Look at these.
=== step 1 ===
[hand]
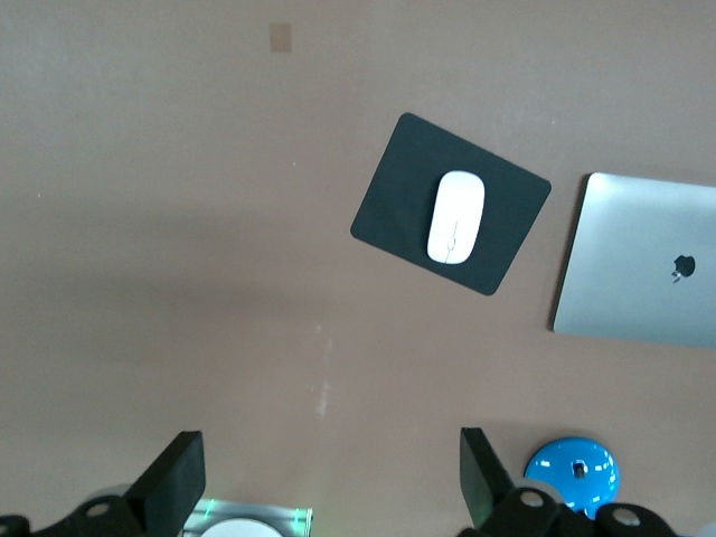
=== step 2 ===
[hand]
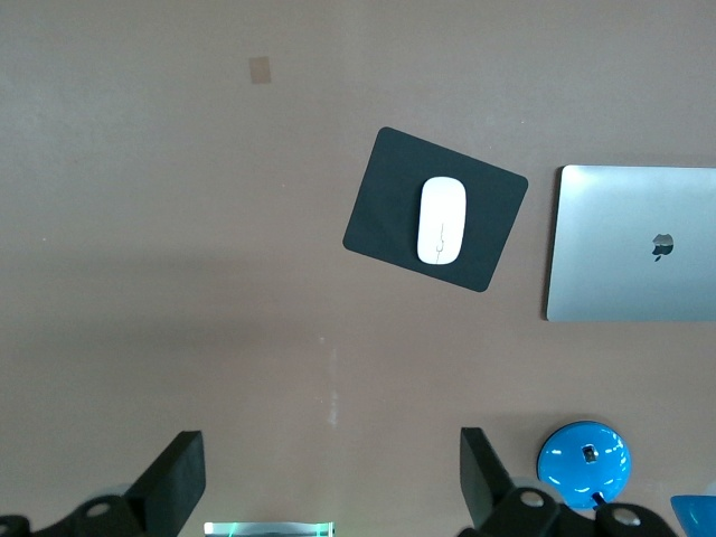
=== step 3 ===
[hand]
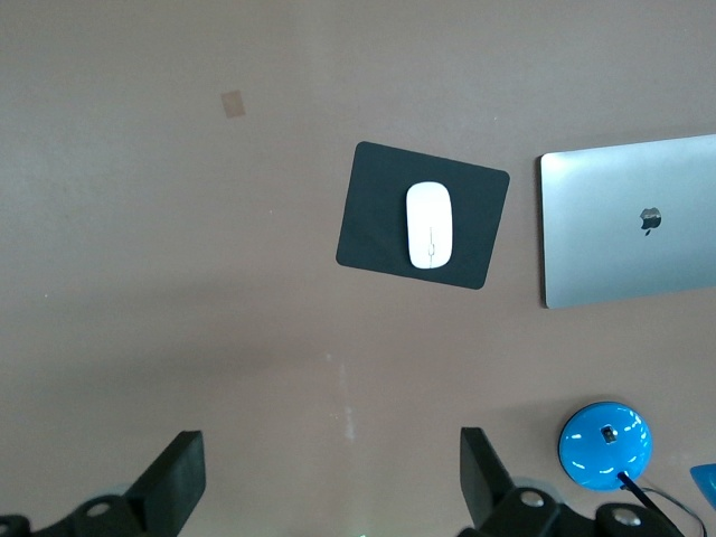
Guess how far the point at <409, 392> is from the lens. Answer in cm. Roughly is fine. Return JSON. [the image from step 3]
{"result_cm": 62}
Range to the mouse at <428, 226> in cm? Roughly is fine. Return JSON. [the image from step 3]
{"result_cm": 57}
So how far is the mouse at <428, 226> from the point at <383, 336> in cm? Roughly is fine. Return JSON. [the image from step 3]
{"result_cm": 17}
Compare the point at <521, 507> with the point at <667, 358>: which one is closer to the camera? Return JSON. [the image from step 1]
{"result": "point at <521, 507>"}
